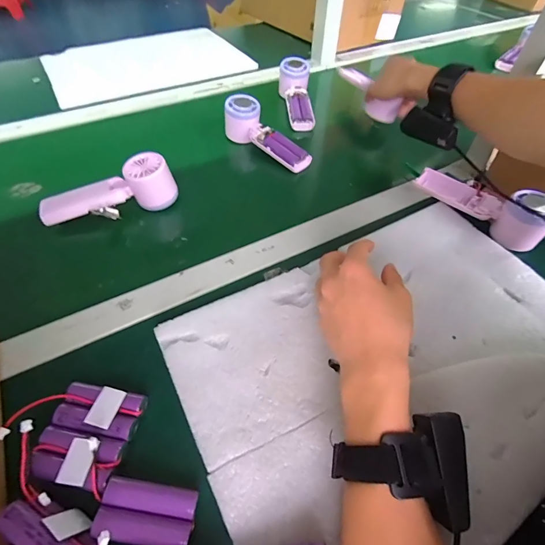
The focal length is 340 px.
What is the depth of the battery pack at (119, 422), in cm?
28.5
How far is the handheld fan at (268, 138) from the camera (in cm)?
54.4
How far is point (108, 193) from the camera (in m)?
0.411
